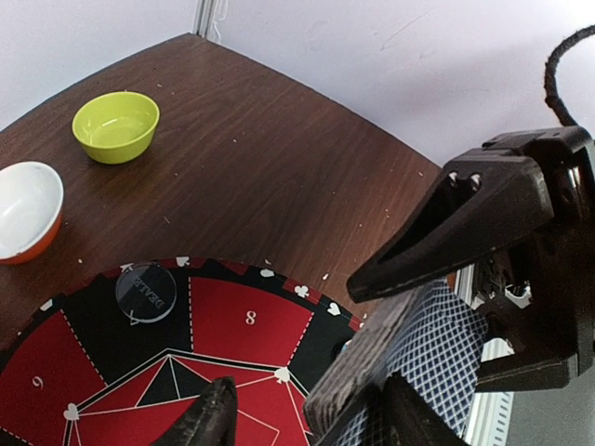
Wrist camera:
1. how far away is the spot at pixel <541, 69> from the camera in this shot
I need it in centimetres. Leave out the unit.
40.4
2. how far away is the spot at pixel <493, 363> from the camera in this shot
I need it in centimetres. Leave out the unit.
10.8
3. how far away is the spot at pixel <201, 194> from the camera in this shot
I need it in centimetres. Leave out the unit.
36.2
4. how far away is the spot at pixel <257, 232> from the camera in this shot
I need it in centimetres. Leave out the unit.
36.0
